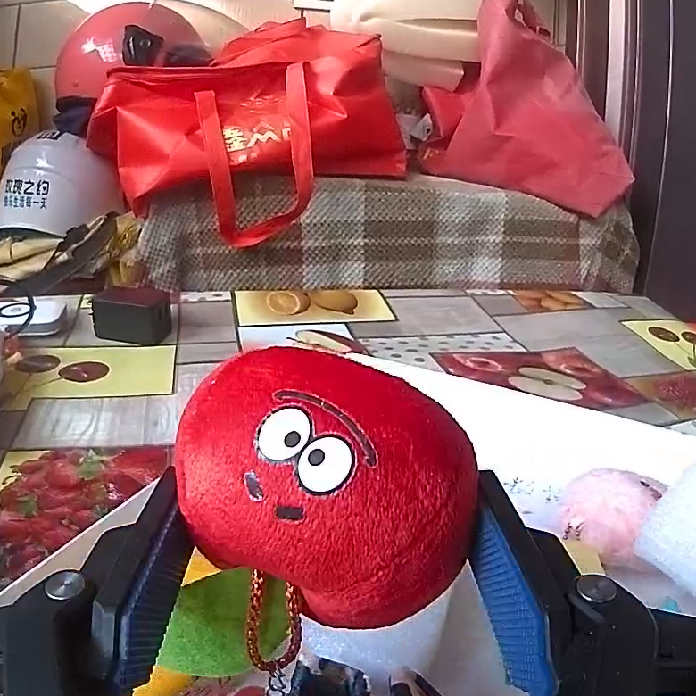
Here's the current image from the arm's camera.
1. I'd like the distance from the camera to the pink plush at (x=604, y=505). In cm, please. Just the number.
20.3
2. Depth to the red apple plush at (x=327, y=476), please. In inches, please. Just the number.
3.4
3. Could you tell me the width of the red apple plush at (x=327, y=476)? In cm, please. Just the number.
5.8
